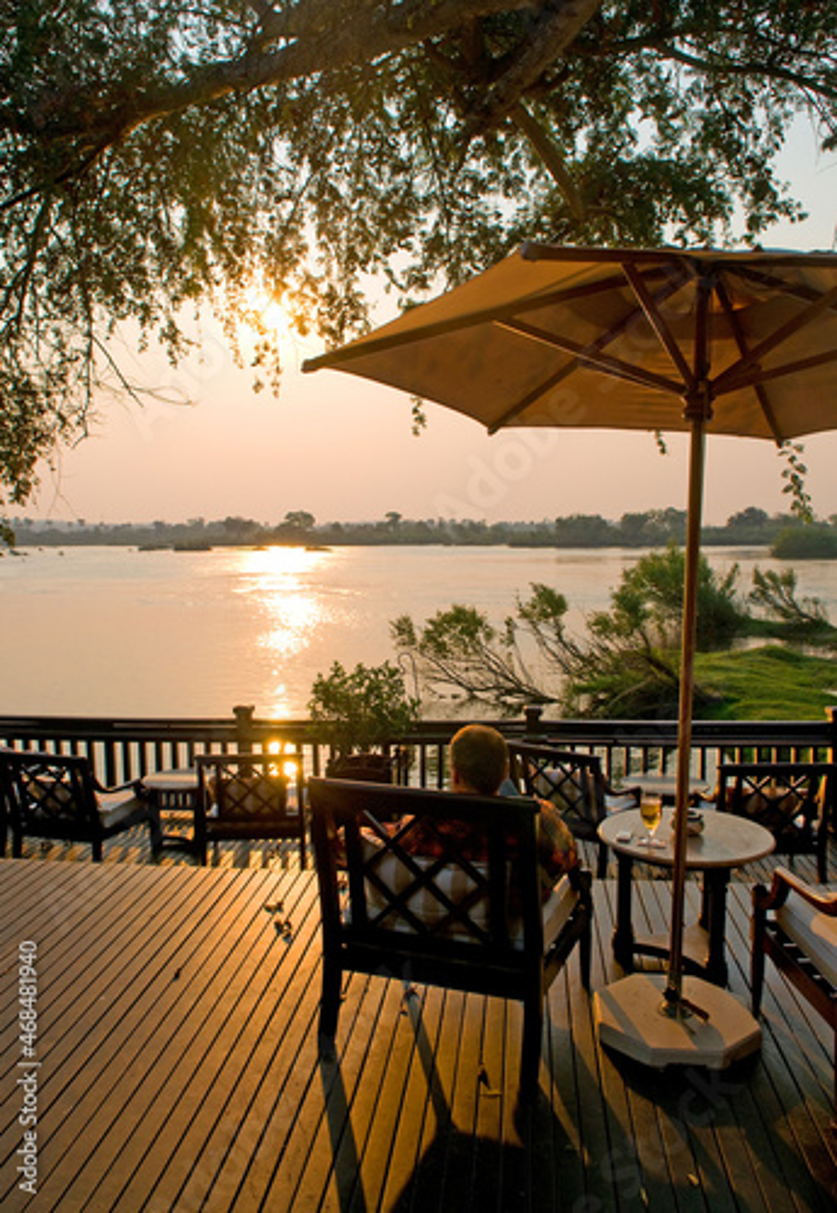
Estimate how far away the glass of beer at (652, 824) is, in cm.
322.1
